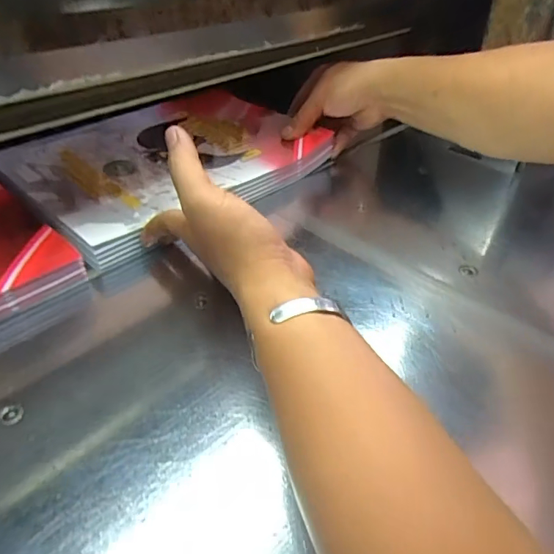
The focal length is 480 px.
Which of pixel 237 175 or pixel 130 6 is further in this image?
pixel 237 175

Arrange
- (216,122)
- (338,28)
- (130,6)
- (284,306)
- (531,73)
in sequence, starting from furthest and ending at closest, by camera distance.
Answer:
(216,122)
(338,28)
(531,73)
(130,6)
(284,306)

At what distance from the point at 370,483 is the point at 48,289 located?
0.301 m

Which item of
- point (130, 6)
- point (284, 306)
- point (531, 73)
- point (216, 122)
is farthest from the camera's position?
point (216, 122)

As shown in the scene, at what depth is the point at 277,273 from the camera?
29.6cm

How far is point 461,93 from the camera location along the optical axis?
1.419 ft

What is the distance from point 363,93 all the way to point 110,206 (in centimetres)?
28.1

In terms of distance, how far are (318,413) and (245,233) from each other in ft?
0.413

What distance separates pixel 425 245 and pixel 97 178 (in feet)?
1.374

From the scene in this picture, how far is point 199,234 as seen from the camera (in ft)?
1.002

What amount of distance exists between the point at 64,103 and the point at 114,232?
10.9 cm

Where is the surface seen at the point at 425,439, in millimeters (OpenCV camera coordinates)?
(70, 76, 217)

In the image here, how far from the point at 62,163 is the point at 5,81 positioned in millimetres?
202

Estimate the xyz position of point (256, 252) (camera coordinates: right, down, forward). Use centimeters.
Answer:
(-1.3, -1.5, 30.1)

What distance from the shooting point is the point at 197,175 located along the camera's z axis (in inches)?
12.06

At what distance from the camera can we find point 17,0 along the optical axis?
0.915ft

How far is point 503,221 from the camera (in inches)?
25.16

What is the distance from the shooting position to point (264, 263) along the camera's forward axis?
297 mm

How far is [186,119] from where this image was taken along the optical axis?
23.29 inches

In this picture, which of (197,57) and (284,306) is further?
(197,57)

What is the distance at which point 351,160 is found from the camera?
622mm

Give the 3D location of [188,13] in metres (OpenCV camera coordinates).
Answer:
(-0.064, -0.192, 0.363)

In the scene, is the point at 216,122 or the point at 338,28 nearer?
the point at 338,28
